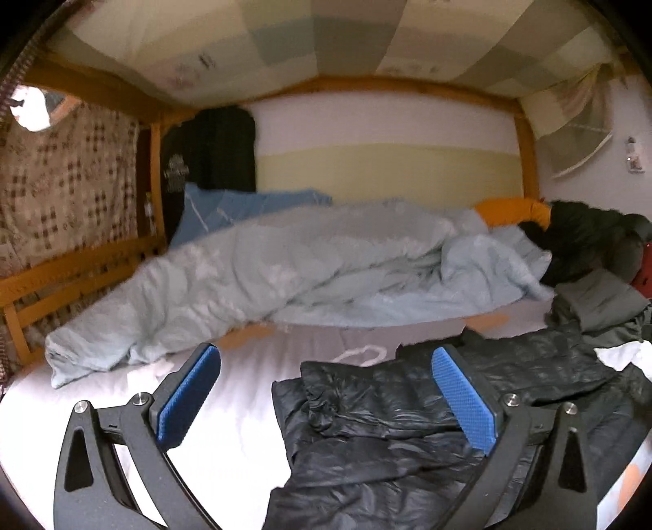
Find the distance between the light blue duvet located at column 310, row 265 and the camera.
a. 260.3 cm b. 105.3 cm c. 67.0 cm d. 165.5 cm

c.

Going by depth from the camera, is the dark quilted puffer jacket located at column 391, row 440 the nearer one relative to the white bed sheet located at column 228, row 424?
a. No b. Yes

b.

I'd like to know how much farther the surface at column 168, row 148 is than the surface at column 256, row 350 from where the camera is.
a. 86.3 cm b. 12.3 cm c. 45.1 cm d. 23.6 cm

c.

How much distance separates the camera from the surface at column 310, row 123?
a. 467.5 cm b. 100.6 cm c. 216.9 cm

b.

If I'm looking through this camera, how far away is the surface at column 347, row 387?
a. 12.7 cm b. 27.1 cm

b.

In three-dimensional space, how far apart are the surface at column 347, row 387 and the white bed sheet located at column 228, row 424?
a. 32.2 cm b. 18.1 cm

b.

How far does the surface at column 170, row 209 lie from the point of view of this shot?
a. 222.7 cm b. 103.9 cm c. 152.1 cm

b.

